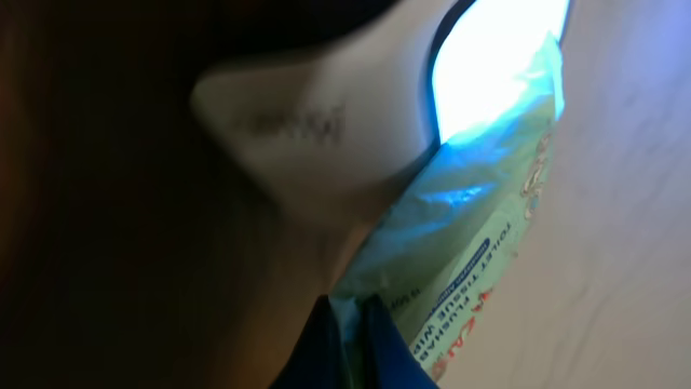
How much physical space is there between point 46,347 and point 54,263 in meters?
0.022

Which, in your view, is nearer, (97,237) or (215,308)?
(97,237)

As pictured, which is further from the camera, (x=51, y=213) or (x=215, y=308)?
(x=215, y=308)

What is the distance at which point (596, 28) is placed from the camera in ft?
0.552

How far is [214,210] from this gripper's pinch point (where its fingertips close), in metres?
0.058

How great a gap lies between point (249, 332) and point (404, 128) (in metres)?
0.116

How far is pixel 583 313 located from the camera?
0.267 meters

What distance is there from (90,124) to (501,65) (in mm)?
111

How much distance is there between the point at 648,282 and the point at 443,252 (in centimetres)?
22.7

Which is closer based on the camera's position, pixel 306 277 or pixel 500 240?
pixel 500 240

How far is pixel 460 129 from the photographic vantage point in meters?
0.103

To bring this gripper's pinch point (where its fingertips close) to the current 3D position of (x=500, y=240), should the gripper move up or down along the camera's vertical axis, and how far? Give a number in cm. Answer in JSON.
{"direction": "up", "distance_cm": 2.1}

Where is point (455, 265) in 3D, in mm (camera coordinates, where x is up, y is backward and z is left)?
(-19, -91, -29)

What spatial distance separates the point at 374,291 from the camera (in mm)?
86

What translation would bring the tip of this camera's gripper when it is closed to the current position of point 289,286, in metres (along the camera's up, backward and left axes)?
(-0.011, -0.078, 0.026)

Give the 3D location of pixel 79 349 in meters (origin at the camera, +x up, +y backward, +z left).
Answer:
(-0.042, -0.092, 0.070)

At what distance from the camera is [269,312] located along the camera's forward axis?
163 millimetres

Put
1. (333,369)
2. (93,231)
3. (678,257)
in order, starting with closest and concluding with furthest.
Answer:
(333,369)
(93,231)
(678,257)

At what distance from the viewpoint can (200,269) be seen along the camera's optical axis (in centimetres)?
12.2

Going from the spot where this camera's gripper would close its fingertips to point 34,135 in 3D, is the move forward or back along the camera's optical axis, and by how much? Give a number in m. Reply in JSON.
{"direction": "back", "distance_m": 0.022}

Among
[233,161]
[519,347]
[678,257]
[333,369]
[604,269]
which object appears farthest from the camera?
[519,347]

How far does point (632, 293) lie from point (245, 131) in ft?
0.918

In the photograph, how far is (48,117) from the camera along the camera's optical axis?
0.074 metres

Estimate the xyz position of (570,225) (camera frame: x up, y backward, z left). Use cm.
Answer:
(-2.1, -23.2, -15.2)

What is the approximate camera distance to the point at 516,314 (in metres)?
0.303

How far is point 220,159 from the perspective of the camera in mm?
117

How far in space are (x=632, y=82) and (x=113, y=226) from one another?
23.0 centimetres
